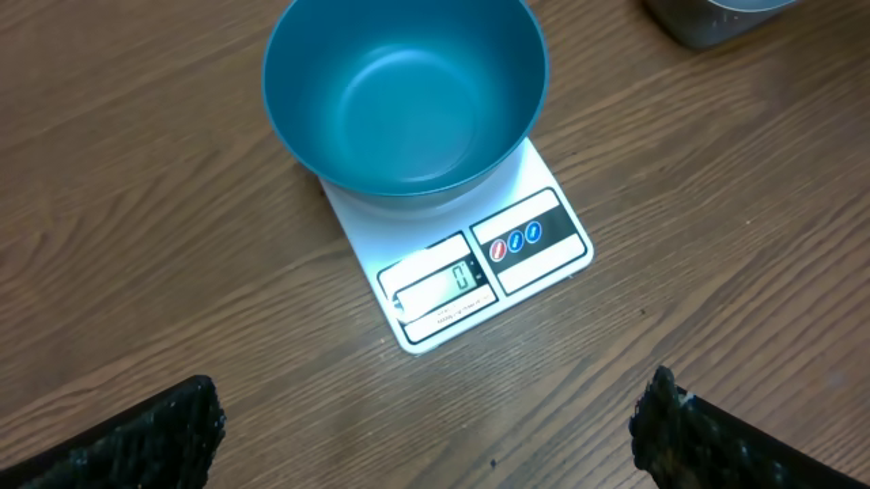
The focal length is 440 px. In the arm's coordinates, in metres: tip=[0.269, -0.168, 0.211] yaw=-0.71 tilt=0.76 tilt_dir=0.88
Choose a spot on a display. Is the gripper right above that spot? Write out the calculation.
Display: at (456, 280)
Where the gripper would land: (440, 390)
Offset right in the picture ≈ 0.011 m
Offset up in the picture ≈ 0.074 m
Picture right, in the arm's axes = (cos(yaw), sin(yaw)) = (cos(-0.71), sin(-0.71)) = (0.758, -0.652)
Picture up, in the arm's axes = (-sin(yaw), cos(yaw)) = (0.652, 0.758)
Move = offset right × picture right + offset up × picture up = 0.011 × (0.758, -0.652) + 0.074 × (0.652, 0.758) = (0.057, 0.049) m
Goal = tip + move = (0.269, -0.168) + (0.057, 0.049) = (0.326, -0.119) m
Distance to move = √(0.057² + 0.049²) = 0.075 m
Lined up (within 0.02 m)? 0.075 ≥ 0.02, so no
